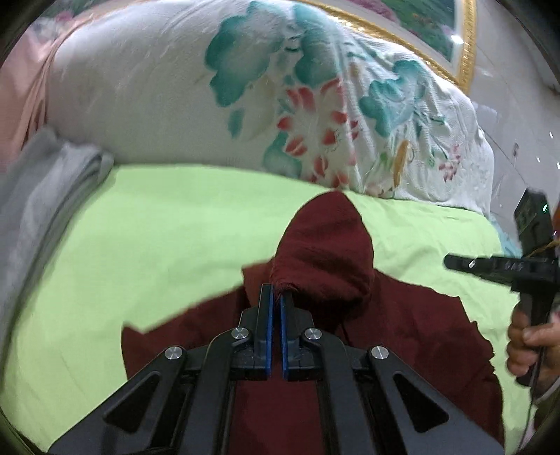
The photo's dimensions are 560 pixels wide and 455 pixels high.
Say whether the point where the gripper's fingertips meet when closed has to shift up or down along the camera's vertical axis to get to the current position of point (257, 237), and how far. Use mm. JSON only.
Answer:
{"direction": "up", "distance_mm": 34}

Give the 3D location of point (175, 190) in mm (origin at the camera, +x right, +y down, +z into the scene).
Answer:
(-160, -74, 319)

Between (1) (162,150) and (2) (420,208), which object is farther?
(2) (420,208)

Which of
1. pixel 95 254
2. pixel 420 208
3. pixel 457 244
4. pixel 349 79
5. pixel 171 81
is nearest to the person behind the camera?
pixel 95 254

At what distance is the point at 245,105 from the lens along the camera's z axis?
31.6 cm

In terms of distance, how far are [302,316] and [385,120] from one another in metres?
0.460

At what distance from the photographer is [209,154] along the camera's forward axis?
1.197ft

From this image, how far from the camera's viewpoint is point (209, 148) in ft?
1.172

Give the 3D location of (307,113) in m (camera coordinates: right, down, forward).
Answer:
(0.059, -0.217, 0.337)

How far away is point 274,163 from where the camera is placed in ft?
1.309

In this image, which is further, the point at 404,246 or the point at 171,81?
the point at 404,246

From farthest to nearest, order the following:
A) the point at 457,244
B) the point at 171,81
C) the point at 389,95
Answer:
the point at 457,244
the point at 389,95
the point at 171,81

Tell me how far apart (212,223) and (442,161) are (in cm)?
62.7

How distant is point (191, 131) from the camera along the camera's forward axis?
1.078 ft

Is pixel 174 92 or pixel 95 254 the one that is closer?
pixel 95 254

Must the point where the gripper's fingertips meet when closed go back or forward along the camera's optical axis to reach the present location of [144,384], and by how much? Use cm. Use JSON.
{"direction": "back", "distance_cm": 8.2}

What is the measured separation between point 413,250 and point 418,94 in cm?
39.3

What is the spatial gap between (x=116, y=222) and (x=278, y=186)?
279 mm

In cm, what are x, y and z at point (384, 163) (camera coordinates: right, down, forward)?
(24.8, -16.4, 42.7)

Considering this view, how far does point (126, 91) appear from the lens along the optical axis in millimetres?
248

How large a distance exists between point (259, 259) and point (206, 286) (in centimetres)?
7.6

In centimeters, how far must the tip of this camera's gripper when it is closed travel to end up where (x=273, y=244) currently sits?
17.1

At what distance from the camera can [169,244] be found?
0.844 feet

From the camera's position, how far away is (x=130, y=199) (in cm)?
28.5

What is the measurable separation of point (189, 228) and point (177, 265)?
0.060 m

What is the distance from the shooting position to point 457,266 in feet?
0.592

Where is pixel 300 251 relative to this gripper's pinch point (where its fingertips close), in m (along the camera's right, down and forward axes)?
(0.018, -0.025, 0.015)
